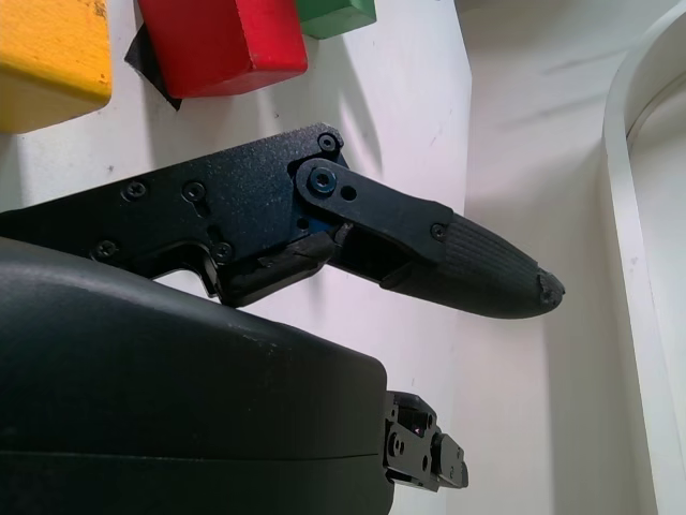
In camera coordinates, the point at x=180, y=173 has a depth of 0.08 metres.
The point at x=322, y=98 sits 0.31 metres from the camera.
The distance between the camera and the point at x=121, y=100 comes out to 0.16 metres.
